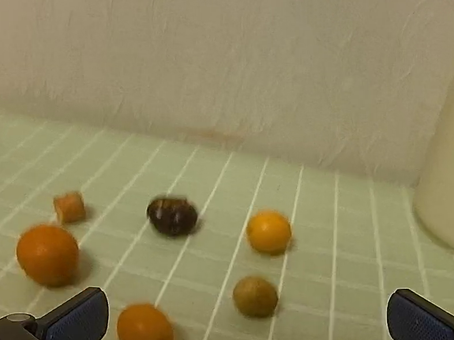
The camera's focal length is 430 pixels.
The span of the dark chestnut seen at (173, 215) from edge to edge is 1.6 inches.
To fit around the small orange fruit seen at (269, 233), the fingers should spread 1.3 inches.
